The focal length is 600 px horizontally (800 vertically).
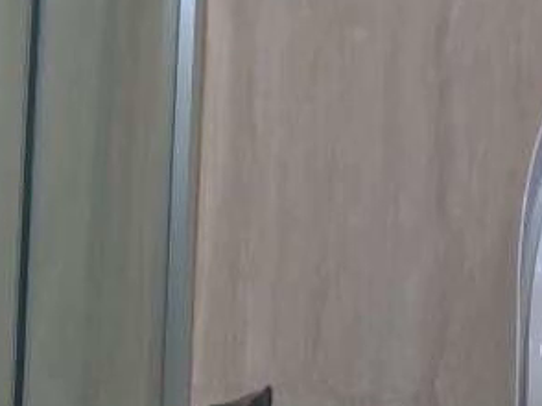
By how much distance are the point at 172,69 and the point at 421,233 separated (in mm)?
376

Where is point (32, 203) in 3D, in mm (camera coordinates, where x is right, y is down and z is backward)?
(-177, 1, -501)

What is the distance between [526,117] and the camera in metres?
0.832

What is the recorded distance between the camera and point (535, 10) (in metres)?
0.838

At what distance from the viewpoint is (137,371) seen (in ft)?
2.605

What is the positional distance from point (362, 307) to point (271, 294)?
0.126 m

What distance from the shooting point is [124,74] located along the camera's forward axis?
0.739 metres

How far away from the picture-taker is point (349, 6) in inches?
34.31

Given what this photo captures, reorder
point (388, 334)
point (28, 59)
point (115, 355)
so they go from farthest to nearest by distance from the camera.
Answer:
point (388, 334), point (115, 355), point (28, 59)

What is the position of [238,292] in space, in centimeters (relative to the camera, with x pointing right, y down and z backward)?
(-4.2, 9.3, -85.8)

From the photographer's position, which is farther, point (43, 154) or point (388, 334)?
point (388, 334)

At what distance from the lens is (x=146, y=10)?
0.807 m

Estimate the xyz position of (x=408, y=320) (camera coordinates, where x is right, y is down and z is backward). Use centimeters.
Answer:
(19.2, 12.4, -82.9)

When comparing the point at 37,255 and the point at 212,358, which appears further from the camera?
the point at 212,358

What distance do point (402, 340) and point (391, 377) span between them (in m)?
0.041

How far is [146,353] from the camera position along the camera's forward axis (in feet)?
2.650

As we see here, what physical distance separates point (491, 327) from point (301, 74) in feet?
1.263

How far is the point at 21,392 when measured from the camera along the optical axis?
1.637ft

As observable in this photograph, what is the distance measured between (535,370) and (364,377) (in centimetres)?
35.3

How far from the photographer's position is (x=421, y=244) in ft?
2.740

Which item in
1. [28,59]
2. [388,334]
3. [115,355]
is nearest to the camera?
[28,59]

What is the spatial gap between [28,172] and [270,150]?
16.33 inches
